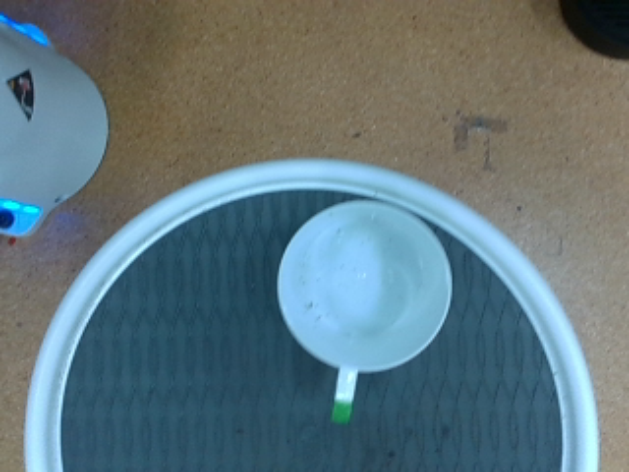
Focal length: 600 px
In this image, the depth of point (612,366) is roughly 493 mm.
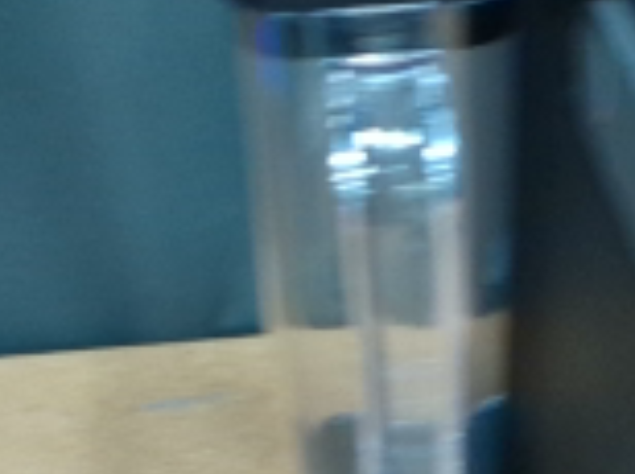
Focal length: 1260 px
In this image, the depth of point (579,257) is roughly 305 mm.
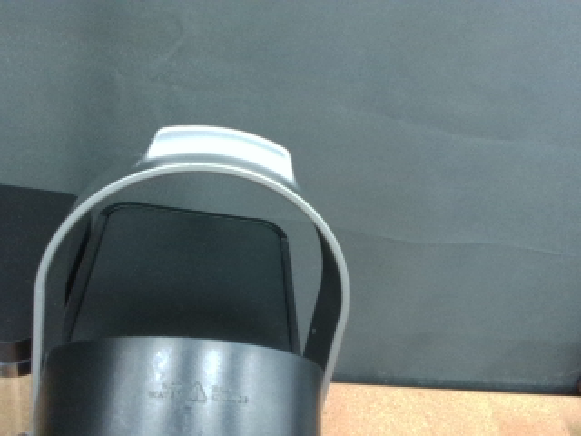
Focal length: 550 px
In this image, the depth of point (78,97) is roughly 458 mm.
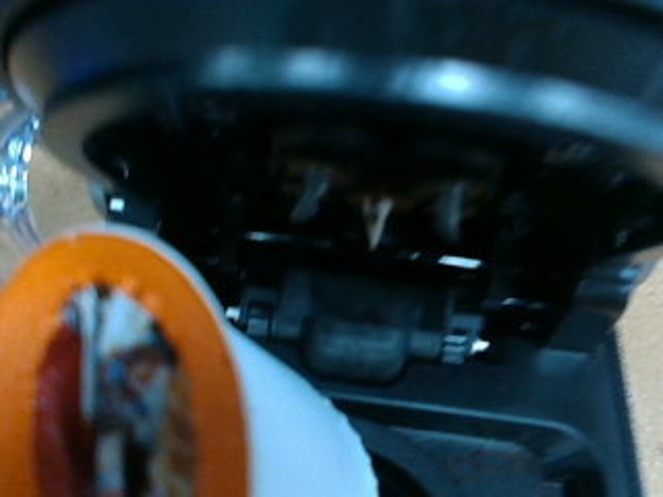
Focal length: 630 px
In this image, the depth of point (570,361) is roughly 140 mm.
